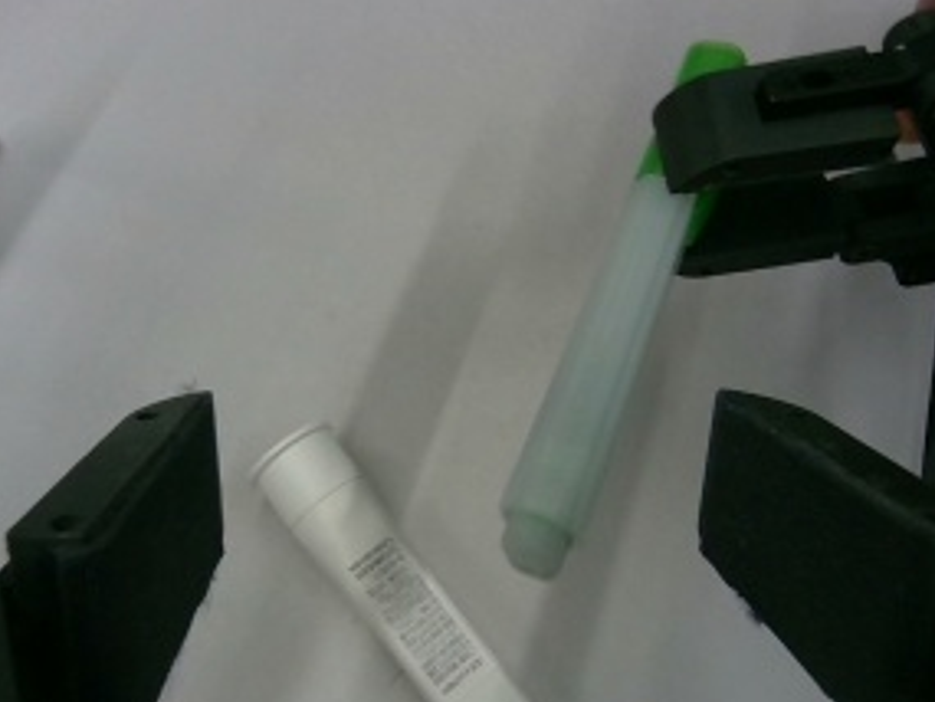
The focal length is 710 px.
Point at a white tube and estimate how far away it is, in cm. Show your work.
Location: (392, 585)
Edge pixels: (359, 612), (422, 565)
Apparent span = √((422 − 359)² + (612 − 565)²) = 79 px
Physical span ≈ 1.9 cm
Depth = focal length × physical span ÷ apparent span = 710 × 1.9 ÷ 79 = 17.1 cm
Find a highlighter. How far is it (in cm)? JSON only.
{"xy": [582, 398], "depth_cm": 12.6}
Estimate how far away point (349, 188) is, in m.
0.24
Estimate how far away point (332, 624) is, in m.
0.19
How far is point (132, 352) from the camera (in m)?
0.22
